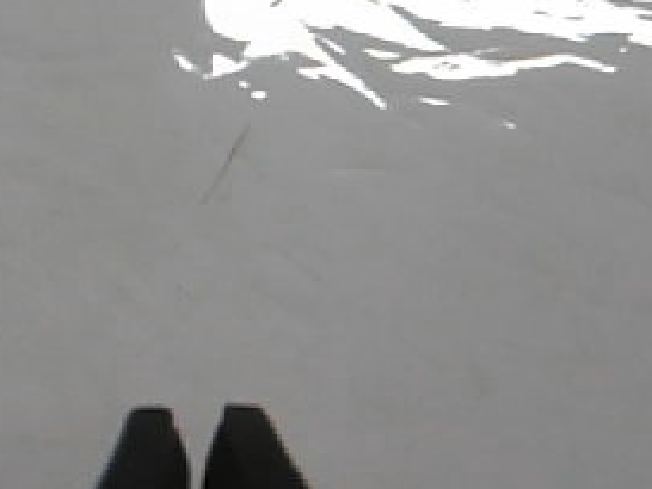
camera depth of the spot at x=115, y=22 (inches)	9
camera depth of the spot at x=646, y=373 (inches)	8
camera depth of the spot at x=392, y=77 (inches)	9
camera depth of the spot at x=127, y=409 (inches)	8
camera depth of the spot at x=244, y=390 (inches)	8
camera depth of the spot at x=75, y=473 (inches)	8
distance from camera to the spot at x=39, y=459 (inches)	8
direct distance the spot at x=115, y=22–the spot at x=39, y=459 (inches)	3
